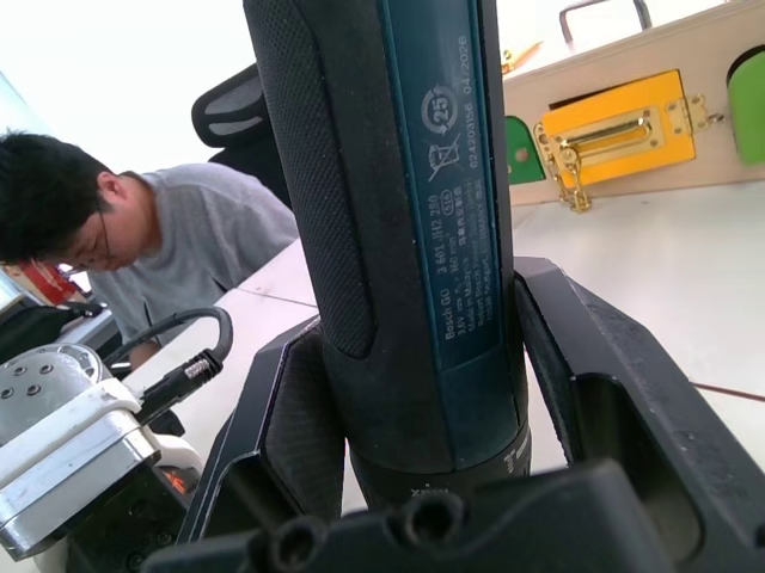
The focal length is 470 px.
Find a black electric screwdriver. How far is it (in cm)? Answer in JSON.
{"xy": [386, 114], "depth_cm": 5.6}
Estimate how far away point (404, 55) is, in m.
0.055
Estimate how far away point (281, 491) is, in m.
0.062
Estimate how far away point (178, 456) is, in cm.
17.5
